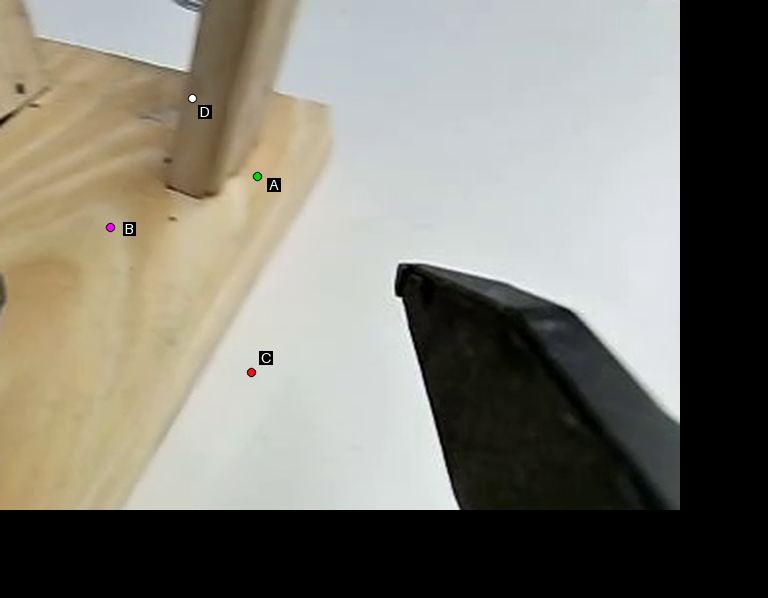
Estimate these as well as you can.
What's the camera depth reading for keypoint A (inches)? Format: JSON {"result_in": 7.1}
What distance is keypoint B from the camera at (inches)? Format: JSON {"result_in": 6.3}
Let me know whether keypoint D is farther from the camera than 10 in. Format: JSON {"result": false}
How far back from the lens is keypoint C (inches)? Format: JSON {"result_in": 6.5}
